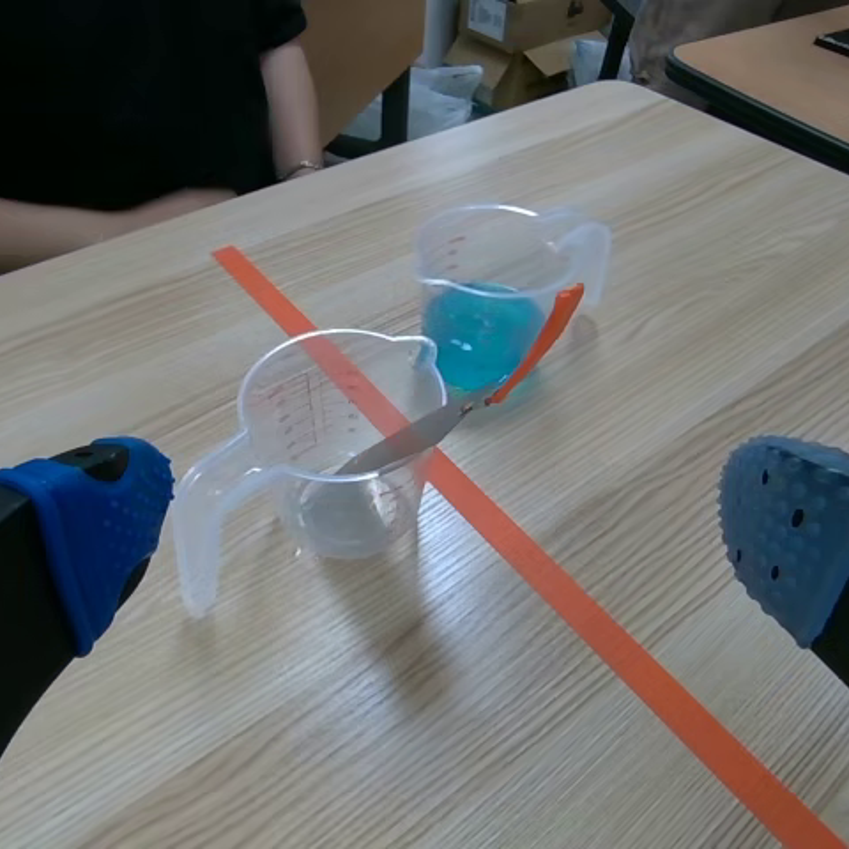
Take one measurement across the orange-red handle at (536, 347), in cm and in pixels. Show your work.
Real size ≈ 8.4 cm
Opposite edges: (500, 402), (580, 283)
Apparent size = sqrt((580 - 500)^2 + (402 - 283)^2) = 143 px
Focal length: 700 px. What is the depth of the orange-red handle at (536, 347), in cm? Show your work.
Depth = focal length * real size / apparent size = 700 * 8.4 / 143 = 41.1 cm
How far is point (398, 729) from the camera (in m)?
0.301
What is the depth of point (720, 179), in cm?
61.9
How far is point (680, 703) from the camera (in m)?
0.312
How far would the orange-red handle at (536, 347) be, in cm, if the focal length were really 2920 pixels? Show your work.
Depth = focal length * real size / apparent size = 2920 * 8.4 / 143 = 171.5 cm
